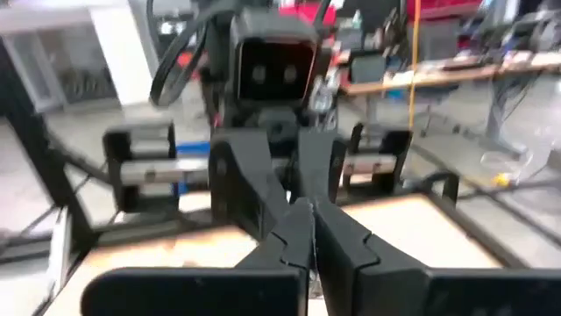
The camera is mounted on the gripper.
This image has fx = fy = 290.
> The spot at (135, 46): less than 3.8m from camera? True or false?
False.
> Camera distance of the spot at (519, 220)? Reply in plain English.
The camera is 1.715m from the spot at (519, 220).
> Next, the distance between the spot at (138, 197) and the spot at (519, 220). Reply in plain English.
Roughly 2.209m.
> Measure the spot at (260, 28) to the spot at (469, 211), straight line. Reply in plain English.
Approximately 2.151m.
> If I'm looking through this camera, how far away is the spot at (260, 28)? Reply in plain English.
Roughly 0.152m.
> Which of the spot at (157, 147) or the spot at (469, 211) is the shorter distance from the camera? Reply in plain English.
Should be the spot at (157, 147).
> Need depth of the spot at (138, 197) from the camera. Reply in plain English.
Looks like 0.167m.
